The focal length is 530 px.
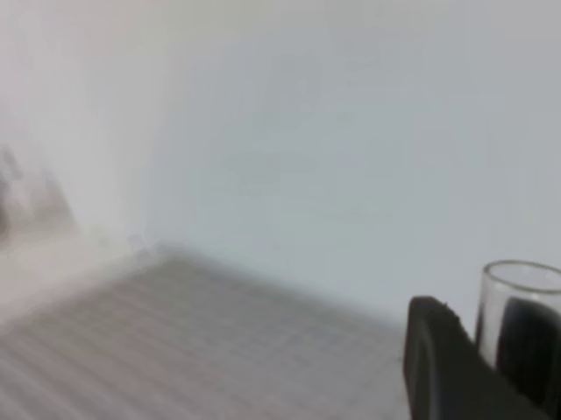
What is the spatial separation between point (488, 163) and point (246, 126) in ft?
1.275

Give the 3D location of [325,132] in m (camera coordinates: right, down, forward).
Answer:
(0.079, -0.134, 0.775)

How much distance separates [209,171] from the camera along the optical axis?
3.149ft

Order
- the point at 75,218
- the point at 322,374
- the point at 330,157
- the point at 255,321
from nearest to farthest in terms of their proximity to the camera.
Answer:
1. the point at 322,374
2. the point at 330,157
3. the point at 255,321
4. the point at 75,218

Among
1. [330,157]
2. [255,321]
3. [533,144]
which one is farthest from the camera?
[255,321]

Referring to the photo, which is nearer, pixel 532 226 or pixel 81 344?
pixel 532 226

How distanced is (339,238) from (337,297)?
0.100 meters

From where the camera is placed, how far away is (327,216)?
816mm

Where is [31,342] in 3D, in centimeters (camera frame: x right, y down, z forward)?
(-36.9, 18.1, 82.6)

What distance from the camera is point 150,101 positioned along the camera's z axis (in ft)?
3.322

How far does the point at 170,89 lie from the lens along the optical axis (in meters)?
0.965

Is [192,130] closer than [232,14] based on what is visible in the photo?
No

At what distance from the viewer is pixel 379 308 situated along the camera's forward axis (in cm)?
79.9

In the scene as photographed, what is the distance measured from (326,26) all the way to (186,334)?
0.495 metres

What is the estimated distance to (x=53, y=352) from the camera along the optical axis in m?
0.794

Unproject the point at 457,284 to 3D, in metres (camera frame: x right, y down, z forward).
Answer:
(0.245, 0.079, 0.707)

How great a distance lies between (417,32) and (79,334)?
658mm

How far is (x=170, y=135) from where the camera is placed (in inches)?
39.47

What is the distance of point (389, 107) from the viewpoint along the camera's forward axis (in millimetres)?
700

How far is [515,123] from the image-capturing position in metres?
0.602

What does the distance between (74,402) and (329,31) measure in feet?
1.920

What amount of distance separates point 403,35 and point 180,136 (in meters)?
0.467

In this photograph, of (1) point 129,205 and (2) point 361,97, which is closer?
(2) point 361,97
